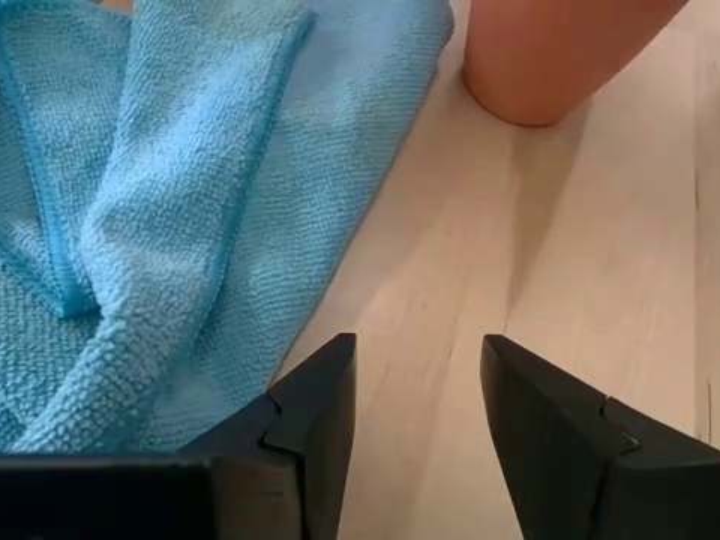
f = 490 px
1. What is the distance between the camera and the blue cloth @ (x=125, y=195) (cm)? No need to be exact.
14
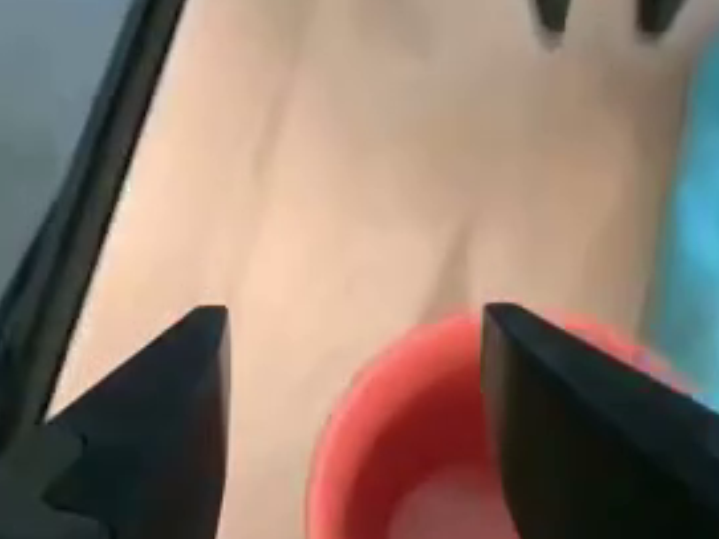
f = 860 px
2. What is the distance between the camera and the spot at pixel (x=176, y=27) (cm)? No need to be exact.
34
